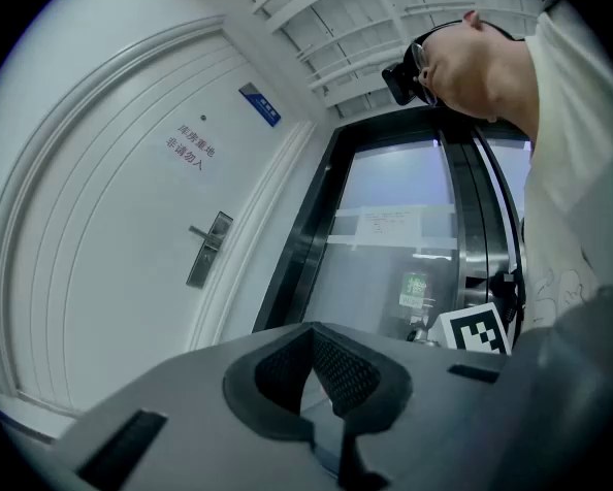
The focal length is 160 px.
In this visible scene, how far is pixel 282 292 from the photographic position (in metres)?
0.794

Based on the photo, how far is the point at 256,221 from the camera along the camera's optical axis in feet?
2.374

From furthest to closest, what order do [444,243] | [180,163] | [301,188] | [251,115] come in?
[301,188], [251,115], [444,243], [180,163]

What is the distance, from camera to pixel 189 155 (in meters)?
0.496

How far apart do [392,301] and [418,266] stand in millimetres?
192

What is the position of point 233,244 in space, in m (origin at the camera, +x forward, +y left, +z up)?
(0.657, 0.324, 0.003)

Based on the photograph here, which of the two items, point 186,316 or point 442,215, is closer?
point 186,316

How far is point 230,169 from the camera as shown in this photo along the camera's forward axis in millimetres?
647

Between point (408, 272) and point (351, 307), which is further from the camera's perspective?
point (351, 307)

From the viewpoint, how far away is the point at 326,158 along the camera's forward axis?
1121mm

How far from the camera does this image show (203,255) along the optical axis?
57.7cm

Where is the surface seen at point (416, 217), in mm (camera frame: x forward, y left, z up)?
(683, -551, 146)

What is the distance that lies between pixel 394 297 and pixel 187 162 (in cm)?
102.6

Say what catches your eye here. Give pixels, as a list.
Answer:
- blue plate (259, 103)

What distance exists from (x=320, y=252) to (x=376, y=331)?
0.508 metres

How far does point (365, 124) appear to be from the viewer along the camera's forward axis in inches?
43.51

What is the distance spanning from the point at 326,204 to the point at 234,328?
3.038 feet

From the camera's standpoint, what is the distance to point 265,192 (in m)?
0.761
